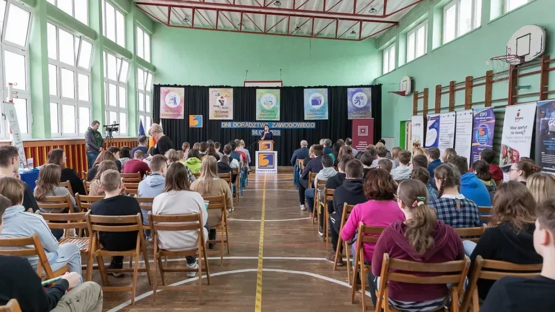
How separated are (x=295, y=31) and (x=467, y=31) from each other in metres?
7.41

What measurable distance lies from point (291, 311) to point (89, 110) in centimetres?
956

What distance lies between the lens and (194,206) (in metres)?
3.01

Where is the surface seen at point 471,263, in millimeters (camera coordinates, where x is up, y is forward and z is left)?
(-612, 1862, -1102)

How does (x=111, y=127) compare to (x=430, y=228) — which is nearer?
(x=430, y=228)

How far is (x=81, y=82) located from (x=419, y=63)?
10.3m

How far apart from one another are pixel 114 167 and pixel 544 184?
4303 mm

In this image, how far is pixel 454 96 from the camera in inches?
339

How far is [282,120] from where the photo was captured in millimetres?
13969

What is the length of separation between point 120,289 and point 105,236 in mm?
471

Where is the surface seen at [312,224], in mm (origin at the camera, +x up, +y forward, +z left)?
(-1099, 5266, -561)

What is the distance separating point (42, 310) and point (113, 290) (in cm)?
141

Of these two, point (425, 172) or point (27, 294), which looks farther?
point (425, 172)

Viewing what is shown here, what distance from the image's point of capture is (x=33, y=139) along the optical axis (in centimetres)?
675

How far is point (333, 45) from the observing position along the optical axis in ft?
48.1

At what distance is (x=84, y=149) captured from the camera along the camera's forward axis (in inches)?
348

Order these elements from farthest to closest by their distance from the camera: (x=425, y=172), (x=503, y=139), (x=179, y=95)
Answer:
(x=179, y=95) > (x=503, y=139) > (x=425, y=172)

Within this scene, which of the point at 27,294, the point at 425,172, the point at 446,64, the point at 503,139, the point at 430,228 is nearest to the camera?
the point at 27,294

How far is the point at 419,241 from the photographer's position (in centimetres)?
172

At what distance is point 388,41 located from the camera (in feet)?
43.0

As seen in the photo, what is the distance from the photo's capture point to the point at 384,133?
45.4ft

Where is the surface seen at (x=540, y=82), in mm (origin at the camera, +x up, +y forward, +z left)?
(1284, 5727, -4592)

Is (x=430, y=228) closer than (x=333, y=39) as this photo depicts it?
Yes
